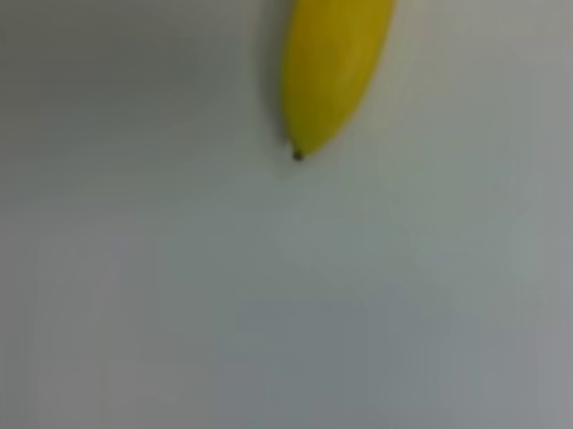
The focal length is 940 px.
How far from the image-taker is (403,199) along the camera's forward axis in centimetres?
33.1

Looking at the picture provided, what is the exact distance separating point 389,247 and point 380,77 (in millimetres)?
60

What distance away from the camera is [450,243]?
13.04 inches

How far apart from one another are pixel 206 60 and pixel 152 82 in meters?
0.020

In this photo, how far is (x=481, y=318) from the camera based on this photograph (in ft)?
1.091

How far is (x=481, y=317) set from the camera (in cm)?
33.2

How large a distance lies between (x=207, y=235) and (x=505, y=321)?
0.361ft

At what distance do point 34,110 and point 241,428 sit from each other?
0.440 feet

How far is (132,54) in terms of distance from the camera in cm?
33.5

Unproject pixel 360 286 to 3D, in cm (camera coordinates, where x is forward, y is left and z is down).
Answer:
(33.5, -2.6, 2.6)

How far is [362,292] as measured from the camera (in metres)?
0.335

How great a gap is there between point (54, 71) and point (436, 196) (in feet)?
0.459

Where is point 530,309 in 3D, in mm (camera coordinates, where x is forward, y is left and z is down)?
(331, -86, 34)

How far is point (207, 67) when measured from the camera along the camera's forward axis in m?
0.333

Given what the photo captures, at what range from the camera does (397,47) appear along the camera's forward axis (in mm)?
327

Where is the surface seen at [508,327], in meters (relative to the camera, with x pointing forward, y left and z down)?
(0.332, -0.079, 0.040)

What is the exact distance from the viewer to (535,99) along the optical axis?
32.5 centimetres

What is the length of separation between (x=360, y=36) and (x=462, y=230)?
78 millimetres
